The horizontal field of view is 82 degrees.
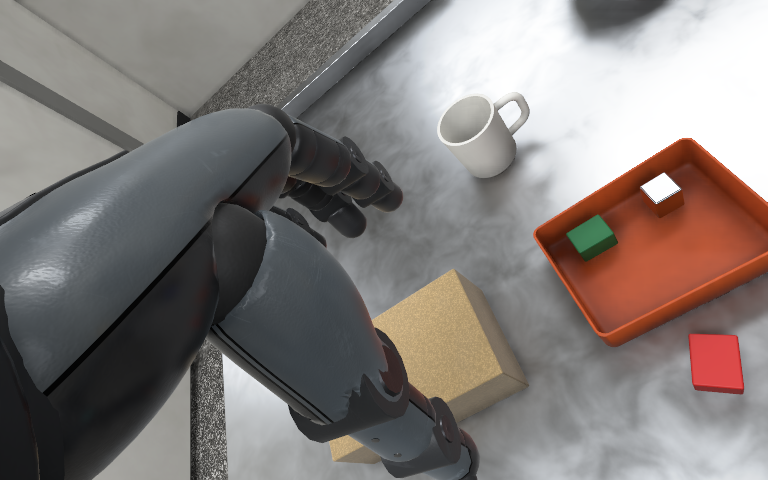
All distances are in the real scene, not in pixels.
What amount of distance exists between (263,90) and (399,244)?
284.2 cm

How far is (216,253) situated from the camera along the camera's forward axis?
0.08 m

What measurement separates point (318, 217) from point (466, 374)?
29.9cm

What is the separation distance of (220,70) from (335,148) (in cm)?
383.8

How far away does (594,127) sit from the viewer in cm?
56.6

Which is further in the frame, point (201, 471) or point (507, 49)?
point (201, 471)

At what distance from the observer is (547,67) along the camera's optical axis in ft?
2.13

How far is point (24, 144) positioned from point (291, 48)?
1.73m

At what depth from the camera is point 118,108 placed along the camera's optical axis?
308.0 centimetres

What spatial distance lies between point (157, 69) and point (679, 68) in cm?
370.4

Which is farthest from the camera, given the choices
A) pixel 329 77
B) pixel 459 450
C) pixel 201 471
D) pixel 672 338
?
pixel 201 471

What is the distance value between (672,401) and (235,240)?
461 millimetres

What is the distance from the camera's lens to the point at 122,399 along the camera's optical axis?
2.38 inches

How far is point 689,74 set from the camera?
523mm

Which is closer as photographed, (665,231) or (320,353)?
(320,353)

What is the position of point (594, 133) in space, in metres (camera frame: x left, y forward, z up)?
(-0.266, 0.563, 0.135)

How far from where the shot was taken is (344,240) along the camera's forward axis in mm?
749

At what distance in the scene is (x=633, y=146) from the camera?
0.53 metres

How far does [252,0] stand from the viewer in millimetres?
3219

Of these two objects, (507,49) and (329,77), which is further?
(329,77)

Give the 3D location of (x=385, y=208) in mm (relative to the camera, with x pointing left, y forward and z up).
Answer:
(-1, 208, 15)

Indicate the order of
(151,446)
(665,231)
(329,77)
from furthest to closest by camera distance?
(151,446), (329,77), (665,231)

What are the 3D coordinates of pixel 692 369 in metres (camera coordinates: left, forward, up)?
(-0.267, 0.385, -0.112)
